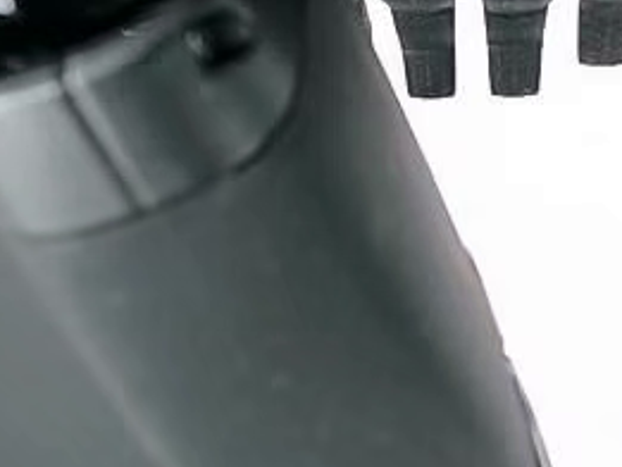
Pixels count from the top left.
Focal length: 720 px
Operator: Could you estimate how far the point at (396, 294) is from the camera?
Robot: 6.4 cm
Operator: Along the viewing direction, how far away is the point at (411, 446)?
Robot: 6.9 cm
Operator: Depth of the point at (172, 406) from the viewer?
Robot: 6.5 cm
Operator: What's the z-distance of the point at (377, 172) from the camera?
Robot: 6.2 cm
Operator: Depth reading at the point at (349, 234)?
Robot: 6.1 cm
